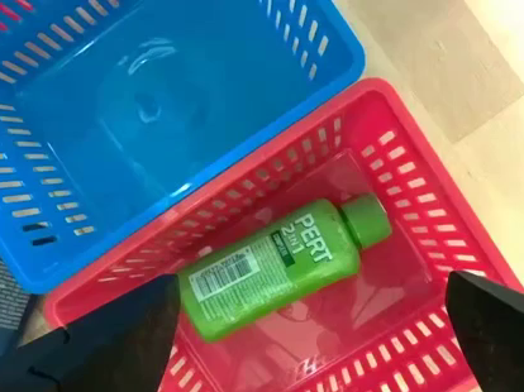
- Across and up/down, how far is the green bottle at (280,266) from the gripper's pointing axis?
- Left by 1.2 cm; down by 2.3 cm.
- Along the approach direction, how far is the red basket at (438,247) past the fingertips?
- About 6.8 cm.
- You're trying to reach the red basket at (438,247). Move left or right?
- Right.
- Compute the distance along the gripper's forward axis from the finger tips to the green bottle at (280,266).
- About 6.4 cm.
